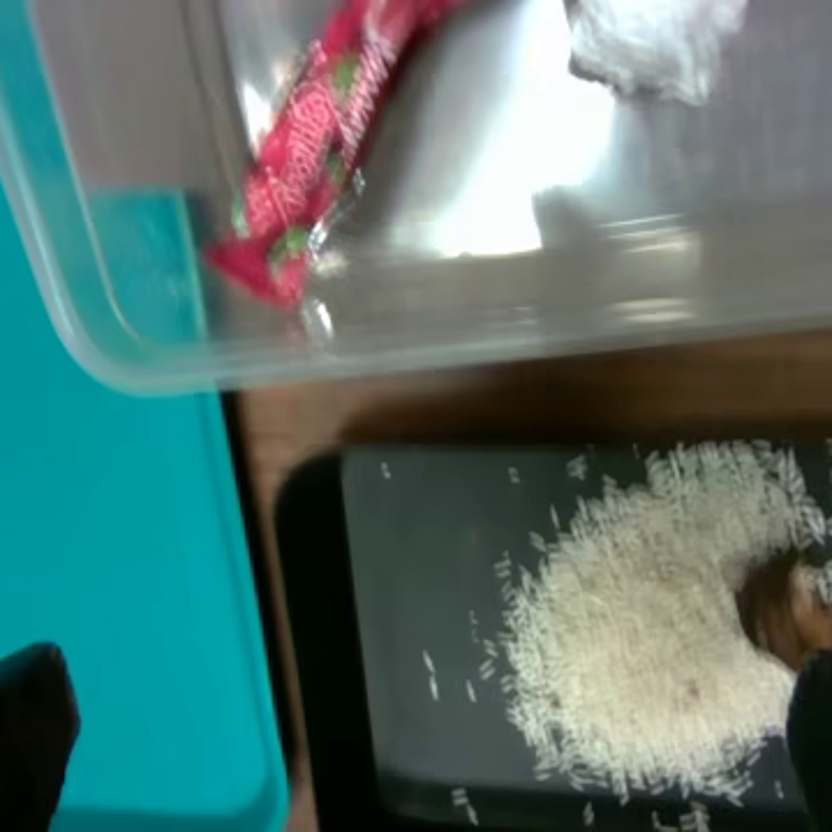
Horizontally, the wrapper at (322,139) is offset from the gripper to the left.
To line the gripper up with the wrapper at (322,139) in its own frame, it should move 1.1 in left and 2.2 in up.
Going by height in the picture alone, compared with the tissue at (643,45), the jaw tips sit lower.
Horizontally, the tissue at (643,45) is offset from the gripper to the right.
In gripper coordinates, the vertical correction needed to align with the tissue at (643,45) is 3.0 in up.
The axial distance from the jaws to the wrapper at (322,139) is 5.2 in.
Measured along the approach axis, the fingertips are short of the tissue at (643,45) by 5.3 in.
